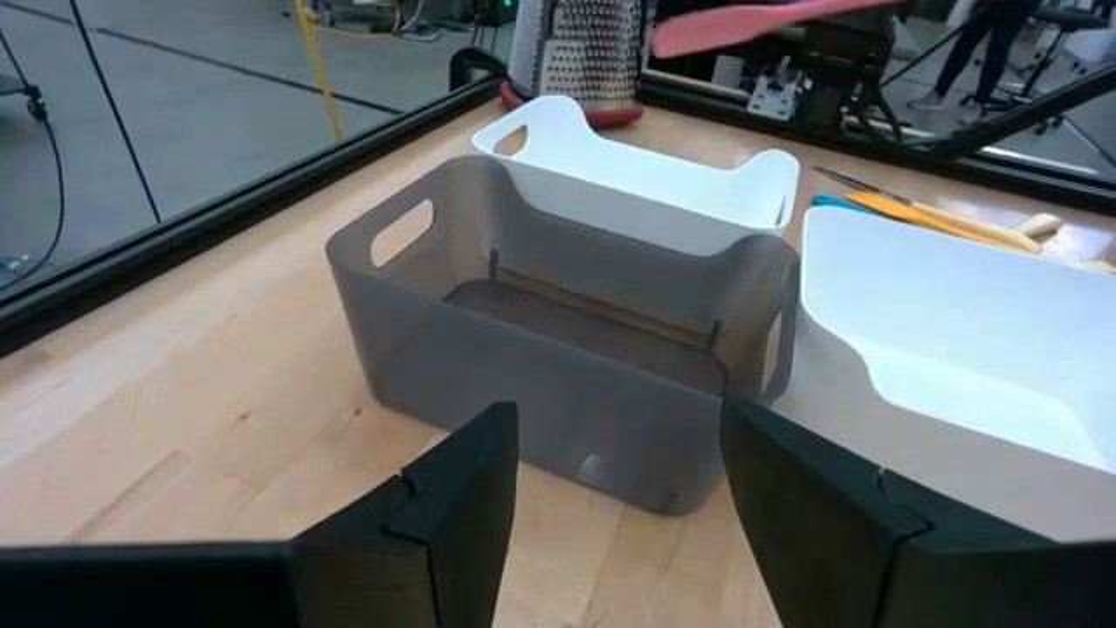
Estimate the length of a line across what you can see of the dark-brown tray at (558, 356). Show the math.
True span ≈ 18.2 cm
Edge pixels: (330, 266), (781, 392)
Apparent span = √((781 - 330)² + (392 - 266)²) = 468 px
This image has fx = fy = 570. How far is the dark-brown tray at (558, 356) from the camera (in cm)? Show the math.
Depth = focal length × true span / apparent span = 570 × 18.2 / 468 = 22.2 cm
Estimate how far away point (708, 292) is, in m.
0.32
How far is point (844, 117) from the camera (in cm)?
67.5
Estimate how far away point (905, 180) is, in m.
0.61
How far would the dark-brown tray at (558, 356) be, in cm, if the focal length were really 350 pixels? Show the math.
Depth = focal length × true span / apparent span = 350 × 18.2 / 468 = 13.6 cm
